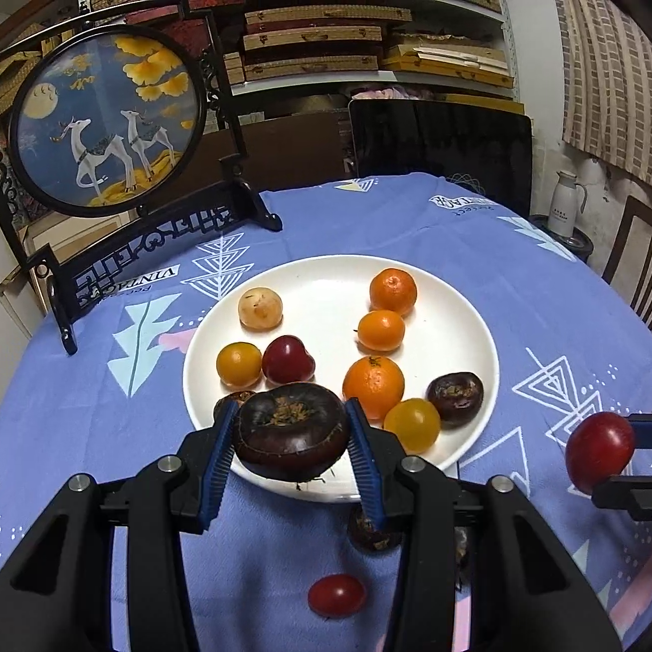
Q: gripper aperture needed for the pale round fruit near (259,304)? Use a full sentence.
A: The pale round fruit near (259,304) measures 4.2 cm across.
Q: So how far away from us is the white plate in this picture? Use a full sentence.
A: The camera sees the white plate at a depth of 32.2 cm.
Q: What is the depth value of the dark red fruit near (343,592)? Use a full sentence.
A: The image puts the dark red fruit near (343,592) at a depth of 11.5 cm.
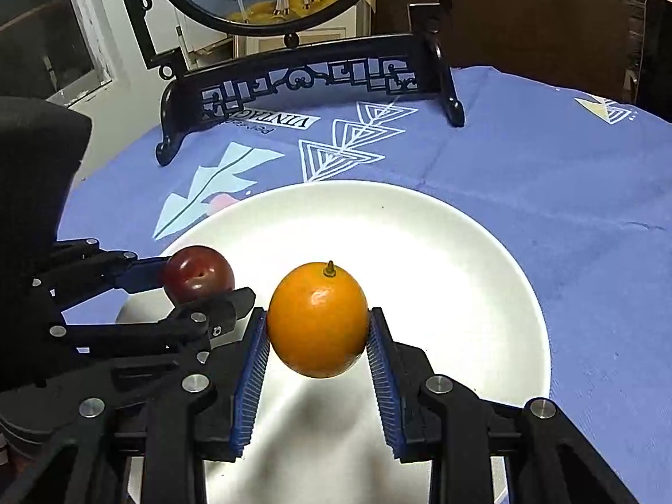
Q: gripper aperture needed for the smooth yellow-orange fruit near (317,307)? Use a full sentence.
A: The smooth yellow-orange fruit near (317,307) measures 3.3 cm across.
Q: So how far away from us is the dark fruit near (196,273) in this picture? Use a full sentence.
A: The camera sees the dark fruit near (196,273) at a depth of 17.1 cm.
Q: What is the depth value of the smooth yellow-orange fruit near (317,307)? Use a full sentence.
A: The image puts the smooth yellow-orange fruit near (317,307) at a depth of 10.6 cm.
